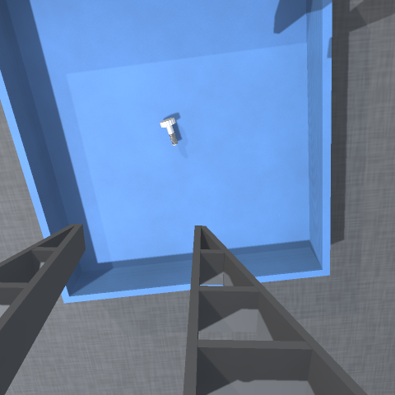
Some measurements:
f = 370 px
measured depth of the tray @ (128, 166) = 316 millimetres.
depth of the bolt @ (170, 129) = 296 millimetres.
sensor-to-pixel (175, 47) distance = 281 millimetres.
